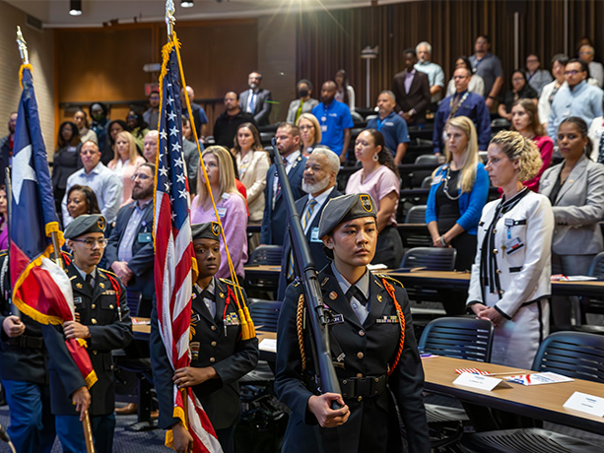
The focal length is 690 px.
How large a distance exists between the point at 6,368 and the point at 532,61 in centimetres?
967

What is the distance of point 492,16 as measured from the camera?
13775 millimetres

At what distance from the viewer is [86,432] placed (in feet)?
9.68

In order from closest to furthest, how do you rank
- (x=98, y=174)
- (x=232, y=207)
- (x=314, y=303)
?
1. (x=314, y=303)
2. (x=232, y=207)
3. (x=98, y=174)

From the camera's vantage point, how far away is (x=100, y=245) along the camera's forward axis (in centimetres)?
337

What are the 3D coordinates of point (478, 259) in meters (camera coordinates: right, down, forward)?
(0.93, 0.17, 3.65)

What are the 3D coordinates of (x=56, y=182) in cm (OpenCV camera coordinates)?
(-317, -57, 894)

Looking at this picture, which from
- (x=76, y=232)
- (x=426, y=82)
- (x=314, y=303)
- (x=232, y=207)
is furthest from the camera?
(x=426, y=82)

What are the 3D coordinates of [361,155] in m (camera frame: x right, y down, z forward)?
(0.45, -0.54, 5.26)

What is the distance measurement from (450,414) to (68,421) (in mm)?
1804

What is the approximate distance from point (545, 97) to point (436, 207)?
14.6 feet

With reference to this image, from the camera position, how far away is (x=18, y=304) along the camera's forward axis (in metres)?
3.16

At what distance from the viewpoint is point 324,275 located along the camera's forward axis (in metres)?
2.19

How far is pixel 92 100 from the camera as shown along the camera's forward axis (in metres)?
14.9

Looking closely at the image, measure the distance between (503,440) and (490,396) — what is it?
37 centimetres

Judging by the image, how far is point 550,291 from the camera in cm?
337

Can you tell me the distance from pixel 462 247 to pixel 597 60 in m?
9.34

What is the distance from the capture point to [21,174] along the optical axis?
3.38m

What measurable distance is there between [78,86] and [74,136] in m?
6.22

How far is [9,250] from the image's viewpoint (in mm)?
3294

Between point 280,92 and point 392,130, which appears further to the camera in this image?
point 280,92

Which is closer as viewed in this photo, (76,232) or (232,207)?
(76,232)

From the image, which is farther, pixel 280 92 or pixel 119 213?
pixel 280 92
